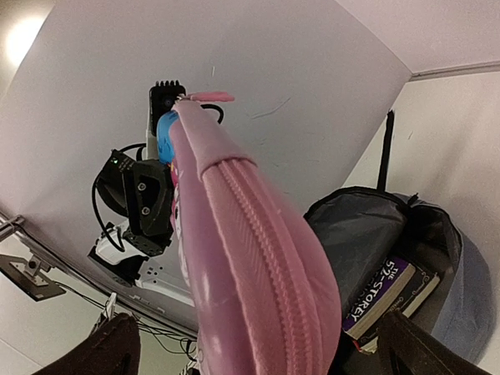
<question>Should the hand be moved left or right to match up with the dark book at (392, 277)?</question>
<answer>right</answer>
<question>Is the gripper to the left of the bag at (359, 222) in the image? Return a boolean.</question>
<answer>true</answer>
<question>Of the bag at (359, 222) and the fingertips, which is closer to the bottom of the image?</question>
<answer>the fingertips</answer>
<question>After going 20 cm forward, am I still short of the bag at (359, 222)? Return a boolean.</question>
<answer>true</answer>
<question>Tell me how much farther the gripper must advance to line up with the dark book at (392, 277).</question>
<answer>20.7 cm</answer>
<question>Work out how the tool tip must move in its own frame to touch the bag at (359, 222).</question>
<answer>right: 14.7 cm, down: 14.8 cm, forward: 28.7 cm</answer>
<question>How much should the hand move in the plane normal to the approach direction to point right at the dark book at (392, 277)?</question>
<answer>right: 18.4 cm, down: 19.1 cm</answer>
